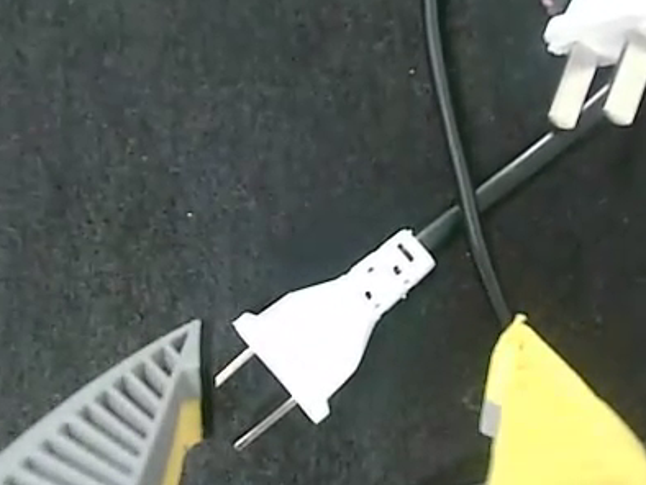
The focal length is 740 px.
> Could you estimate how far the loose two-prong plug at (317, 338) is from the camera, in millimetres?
Looks like 139 millimetres.
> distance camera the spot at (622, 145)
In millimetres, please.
Estimated at 151 millimetres.
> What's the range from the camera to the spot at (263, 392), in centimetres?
Maybe 15.1 centimetres.
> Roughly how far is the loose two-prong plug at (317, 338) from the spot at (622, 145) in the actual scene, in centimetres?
About 7.0 centimetres apart.
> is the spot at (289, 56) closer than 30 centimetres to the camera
yep
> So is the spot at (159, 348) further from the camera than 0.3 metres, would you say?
nope
